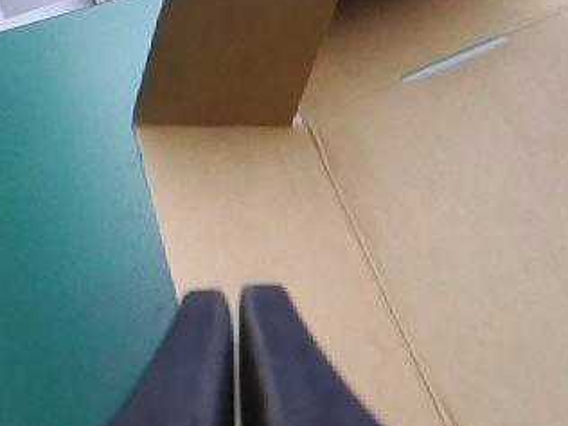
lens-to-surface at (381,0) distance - 16.2 inches
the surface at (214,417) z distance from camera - 3.5 inches
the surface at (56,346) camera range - 18.8 inches
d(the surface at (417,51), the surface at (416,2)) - 1.0 inches
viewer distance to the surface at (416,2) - 16.2 inches
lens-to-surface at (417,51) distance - 15.9 inches
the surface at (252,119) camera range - 14.8 inches
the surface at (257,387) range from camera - 3.8 inches
